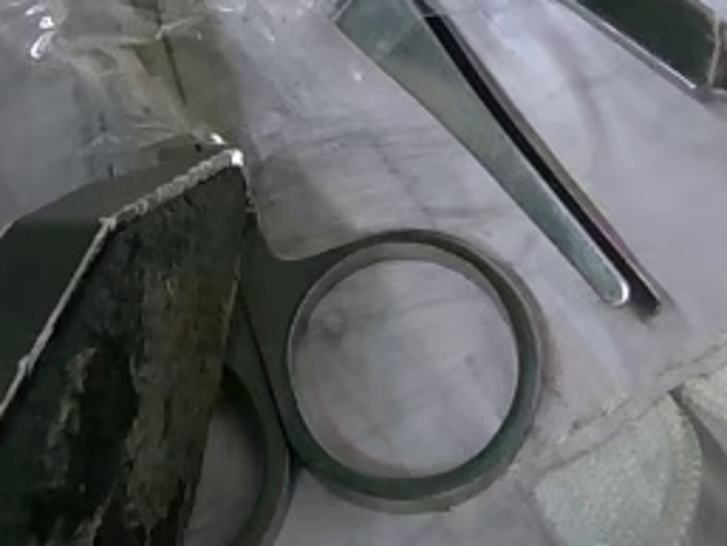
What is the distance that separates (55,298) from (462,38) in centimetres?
6.0

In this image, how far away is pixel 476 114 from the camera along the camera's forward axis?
0.112 m

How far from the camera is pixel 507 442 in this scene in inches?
3.78

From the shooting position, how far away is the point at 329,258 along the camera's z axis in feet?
0.347

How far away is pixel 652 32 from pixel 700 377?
0.039m

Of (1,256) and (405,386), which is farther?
(405,386)

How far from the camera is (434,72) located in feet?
0.378

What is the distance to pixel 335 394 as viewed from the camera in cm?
10.2

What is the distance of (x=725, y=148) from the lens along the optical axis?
0.345ft

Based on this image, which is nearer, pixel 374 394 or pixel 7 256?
pixel 7 256

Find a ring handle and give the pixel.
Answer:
(397, 360)

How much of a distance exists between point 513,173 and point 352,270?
0.018 metres

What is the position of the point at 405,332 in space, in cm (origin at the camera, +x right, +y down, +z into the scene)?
(0.4, 0.5, 10.4)

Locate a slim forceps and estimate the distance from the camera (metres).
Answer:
(442, 38), 0.116 metres

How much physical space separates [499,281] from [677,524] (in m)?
0.027

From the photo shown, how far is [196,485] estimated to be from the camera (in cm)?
9.4

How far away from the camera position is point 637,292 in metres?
0.100

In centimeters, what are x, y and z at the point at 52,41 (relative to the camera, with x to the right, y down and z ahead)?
(-3.4, -2.6, 12.5)

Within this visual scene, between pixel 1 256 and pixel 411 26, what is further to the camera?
pixel 411 26
